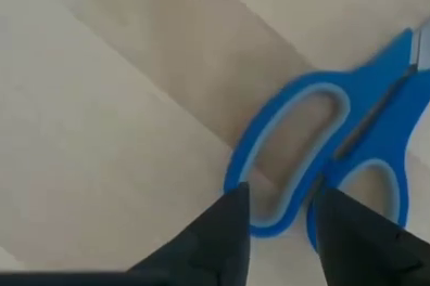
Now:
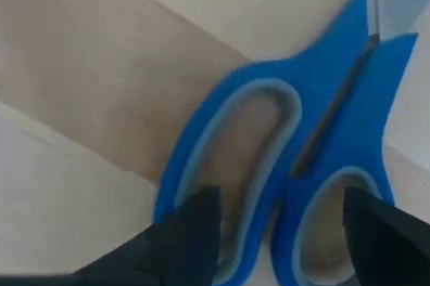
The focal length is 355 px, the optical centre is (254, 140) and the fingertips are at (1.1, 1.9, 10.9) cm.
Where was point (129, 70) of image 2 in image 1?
[228, 62]
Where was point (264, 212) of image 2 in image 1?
[308, 181]
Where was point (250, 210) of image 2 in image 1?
[295, 181]
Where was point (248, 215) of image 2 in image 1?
[293, 184]
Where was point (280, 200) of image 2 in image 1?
[322, 174]
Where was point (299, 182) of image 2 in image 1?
[337, 164]
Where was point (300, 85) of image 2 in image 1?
[351, 92]
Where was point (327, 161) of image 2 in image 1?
[361, 152]
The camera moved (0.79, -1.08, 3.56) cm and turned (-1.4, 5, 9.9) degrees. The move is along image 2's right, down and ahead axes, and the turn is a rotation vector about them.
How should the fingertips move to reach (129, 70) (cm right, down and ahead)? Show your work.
Match in image 1: (228, 62)
Lens distortion: small
Without the rotation = (228, 62) rotated by (1.4, -5, -9.9) degrees = (182, 60)
Parallax in x = 182 - 129 = 53 px
Pixels from centre = 182 - 254 = -72 px
Depth = (focal length · move right - pixels from centre · move ahead) / parallax = (355 · 0.79 - (-72) · 3.56) / 53 = (280.45 - (-256.32)) / 53 = 536.77 / 53 = 10.1 cm
Right of the camera = (x - centre x) · depth / focal length = (129 - 254) · 10.1 / 355 = -3.6 cm
Down from the camera = (y - centre y) · depth / focal length = (70 - 140) · 10.1 / 355 = -2.0 cm
Offset = (right, down, depth) - fingertips = (-3.6, -2.0, 10.1) - (1.1, 1.9, 10.9) = (-4.7, -3.9, -0.8) cm
Between the fingers? no
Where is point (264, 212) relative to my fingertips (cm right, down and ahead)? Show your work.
Match in image 1: (308, 181)
Lens distortion: small
Without the rotation = (308, 181) rotated by (1.4, -5, -9.9) degrees = (282, 165)
Parallax in y = 165 - 212 = -47 px
Pixels from centre = 165 - 140 = 25 px
Depth = (focal length · move down - pixels from centre · move ahead) / parallax = (355 · (-1.08) - 25 · 3.56) / (-47) = (-383.4 - 89) / (-47) = -472.4 / (-47) = 10.1 cm
Right of the camera = (x - centre x) · depth / focal length = (264 - 254) · 10.1 / 355 = 0.3 cm
Down from the camera = (y - centre y) · depth / focal length = (212 - 140) · 10.1 / 355 = 2.0 cm
Offset = (right, down, depth) - fingertips = (0.3, 2.0, 10.1) - (1.1, 1.9, 10.9) = (-0.8, 0.1, -0.8) cm
Between the fingers? yes
